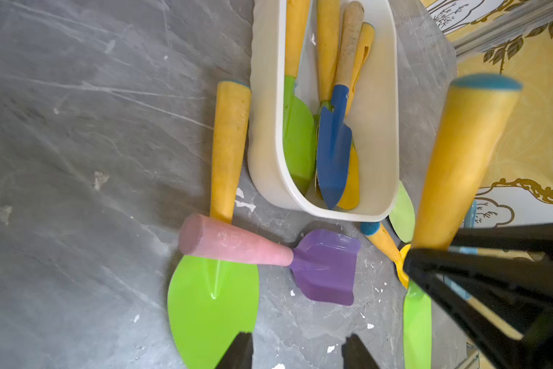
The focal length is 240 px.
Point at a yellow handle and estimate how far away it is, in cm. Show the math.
Pixel: (231, 93)
Endpoints: (212, 150), (243, 153)
Size in the image = sqrt((243 - 212)**2 + (153 - 150)**2) = 31 px
Actual size ~ 2.3 cm
Distance = focal length * actual size / size in the image = 240 * 2.3 / 31 = 17.8 cm
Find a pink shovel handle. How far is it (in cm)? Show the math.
Pixel: (210, 239)
Endpoints: (233, 261), (239, 227)
Size in the image = sqrt((239 - 233)**2 + (261 - 227)**2) = 35 px
Actual size ~ 2.4 cm
Distance = focal length * actual size / size in the image = 240 * 2.4 / 35 = 16.5 cm
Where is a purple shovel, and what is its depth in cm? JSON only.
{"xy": [321, 262], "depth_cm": 26.0}
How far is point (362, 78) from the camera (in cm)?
30.3
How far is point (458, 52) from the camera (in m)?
0.66
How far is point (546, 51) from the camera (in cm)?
55.4
